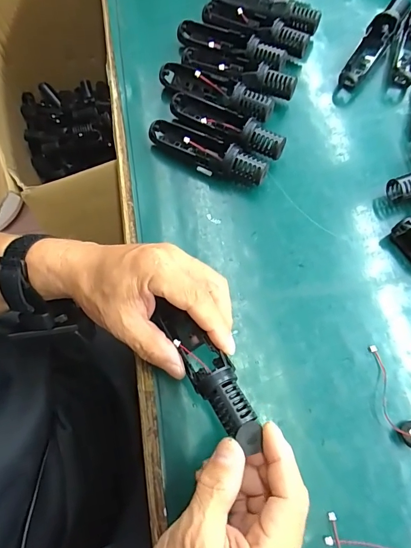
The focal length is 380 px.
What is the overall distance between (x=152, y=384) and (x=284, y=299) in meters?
0.136

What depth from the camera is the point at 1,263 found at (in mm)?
295

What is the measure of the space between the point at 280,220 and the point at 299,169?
5.9 centimetres

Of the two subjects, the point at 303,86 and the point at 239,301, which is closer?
the point at 239,301

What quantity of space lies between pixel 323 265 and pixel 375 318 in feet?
0.211

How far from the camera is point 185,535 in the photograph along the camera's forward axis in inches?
8.16

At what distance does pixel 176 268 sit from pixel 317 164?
20.3cm

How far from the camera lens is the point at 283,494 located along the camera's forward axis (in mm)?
215

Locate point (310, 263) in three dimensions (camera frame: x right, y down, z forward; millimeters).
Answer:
(96, -10, 346)

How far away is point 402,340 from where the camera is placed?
0.320 m

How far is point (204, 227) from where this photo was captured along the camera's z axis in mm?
360

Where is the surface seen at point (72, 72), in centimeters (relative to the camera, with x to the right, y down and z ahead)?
(-28.6, -43.3, 81.9)

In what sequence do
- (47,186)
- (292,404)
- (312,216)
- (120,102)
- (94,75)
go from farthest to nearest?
1. (94,75)
2. (47,186)
3. (120,102)
4. (312,216)
5. (292,404)

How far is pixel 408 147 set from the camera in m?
0.391

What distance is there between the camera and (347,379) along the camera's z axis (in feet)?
1.021

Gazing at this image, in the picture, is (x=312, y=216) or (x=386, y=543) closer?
(x=386, y=543)

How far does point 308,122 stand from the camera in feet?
1.304

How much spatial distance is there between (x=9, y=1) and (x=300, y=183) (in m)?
0.672

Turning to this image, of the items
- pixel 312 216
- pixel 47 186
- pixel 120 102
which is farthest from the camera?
pixel 47 186

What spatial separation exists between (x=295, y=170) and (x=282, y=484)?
0.281 meters

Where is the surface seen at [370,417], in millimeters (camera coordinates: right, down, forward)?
(134, 117, 302)

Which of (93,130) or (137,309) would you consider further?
(93,130)

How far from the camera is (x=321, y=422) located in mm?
301
